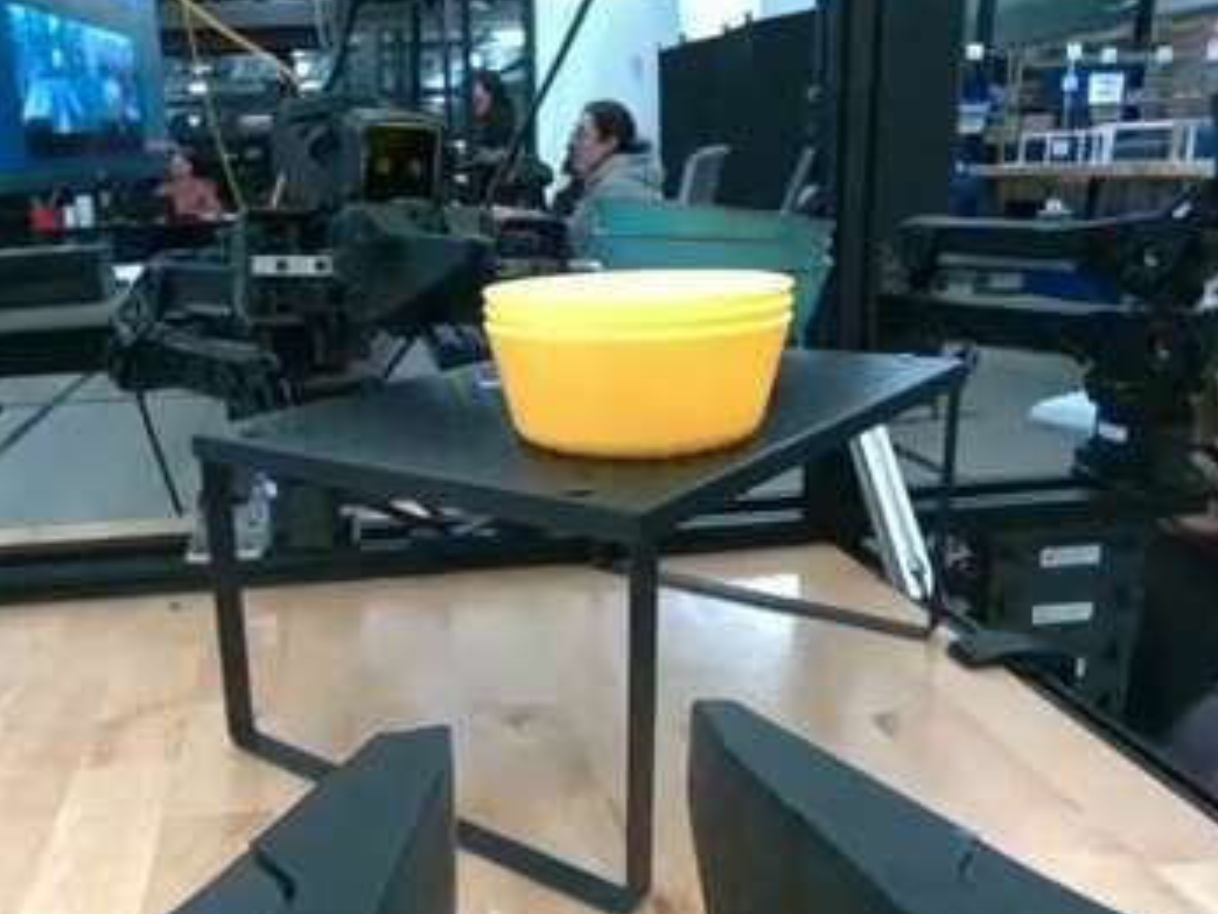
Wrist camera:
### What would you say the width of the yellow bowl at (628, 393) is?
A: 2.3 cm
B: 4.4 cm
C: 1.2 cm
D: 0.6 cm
B: 4.4 cm

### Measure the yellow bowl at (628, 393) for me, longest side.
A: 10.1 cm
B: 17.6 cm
A: 10.1 cm

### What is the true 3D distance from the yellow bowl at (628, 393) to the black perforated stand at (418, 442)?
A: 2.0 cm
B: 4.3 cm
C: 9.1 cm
C: 9.1 cm

